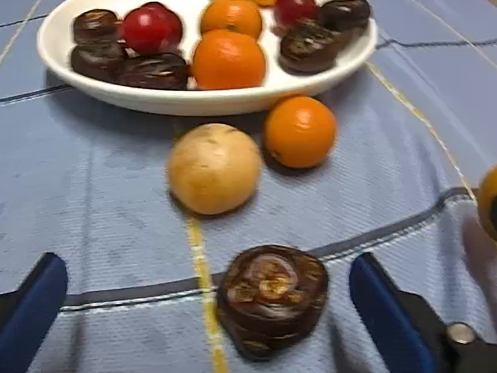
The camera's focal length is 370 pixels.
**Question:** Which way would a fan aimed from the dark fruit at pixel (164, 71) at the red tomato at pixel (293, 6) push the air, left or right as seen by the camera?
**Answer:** Right.

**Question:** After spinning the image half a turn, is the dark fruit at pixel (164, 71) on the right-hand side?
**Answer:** Yes.

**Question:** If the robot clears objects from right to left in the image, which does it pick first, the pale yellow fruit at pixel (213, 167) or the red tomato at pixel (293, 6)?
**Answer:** The red tomato.

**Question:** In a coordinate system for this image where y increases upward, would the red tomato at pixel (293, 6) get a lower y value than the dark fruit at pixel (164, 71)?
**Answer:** No.

